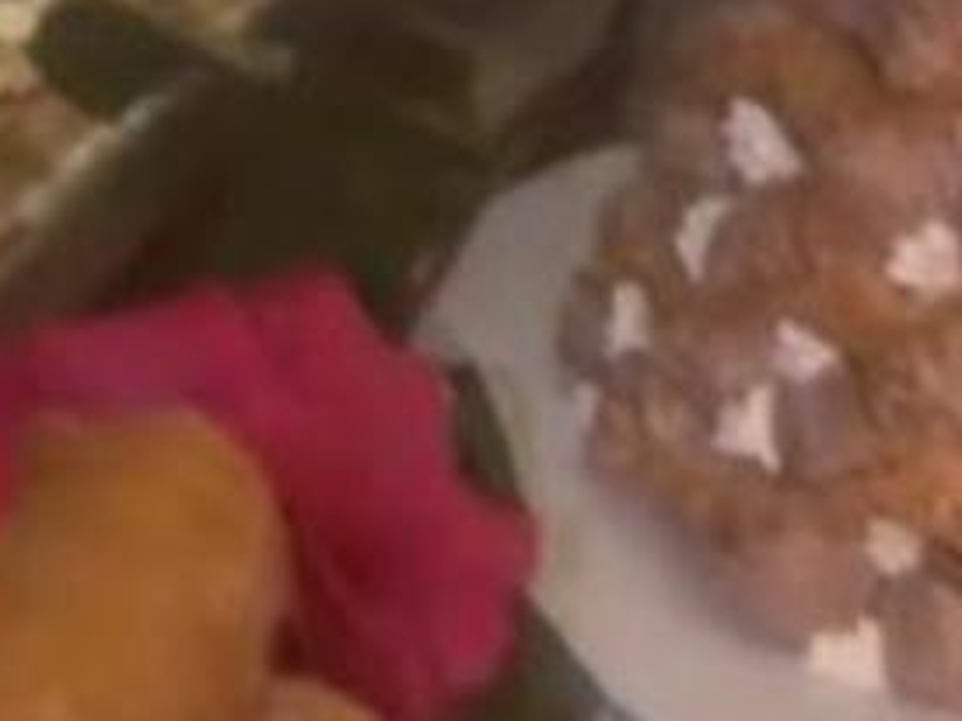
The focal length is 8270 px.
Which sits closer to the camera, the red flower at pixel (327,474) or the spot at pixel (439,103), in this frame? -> The red flower at pixel (327,474)
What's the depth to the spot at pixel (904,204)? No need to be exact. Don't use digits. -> One hundred forty-eight centimetres
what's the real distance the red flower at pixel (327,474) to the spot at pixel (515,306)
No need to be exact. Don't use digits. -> Twenty centimetres
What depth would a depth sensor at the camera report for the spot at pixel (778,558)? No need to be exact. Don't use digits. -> One hundred fifty-two centimetres
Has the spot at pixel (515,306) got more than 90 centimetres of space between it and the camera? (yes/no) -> Yes
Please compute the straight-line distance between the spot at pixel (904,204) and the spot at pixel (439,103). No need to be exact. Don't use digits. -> Twenty-four centimetres
